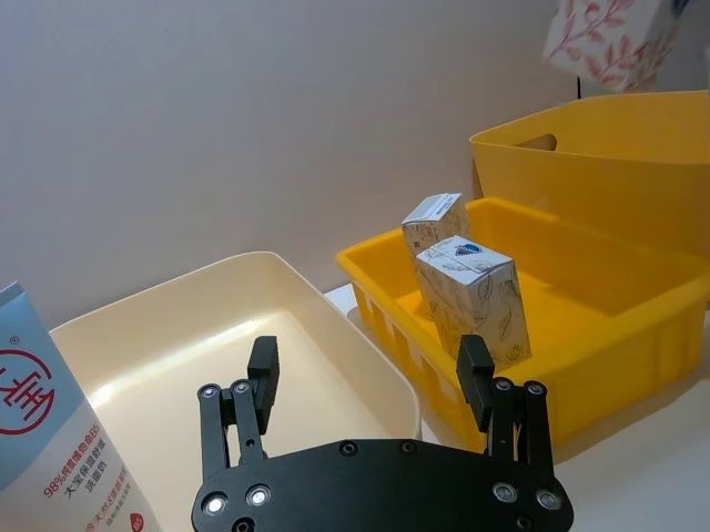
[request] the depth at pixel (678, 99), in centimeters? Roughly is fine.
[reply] 46 centimeters from the camera.
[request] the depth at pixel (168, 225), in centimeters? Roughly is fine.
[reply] 43 centimeters from the camera.
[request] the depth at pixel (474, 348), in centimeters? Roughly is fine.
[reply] 17 centimeters from the camera.
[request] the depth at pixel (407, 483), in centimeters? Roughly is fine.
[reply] 12 centimeters from the camera.
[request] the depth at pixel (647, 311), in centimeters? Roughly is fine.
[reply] 23 centimeters from the camera.
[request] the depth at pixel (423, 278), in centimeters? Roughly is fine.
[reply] 31 centimeters from the camera.
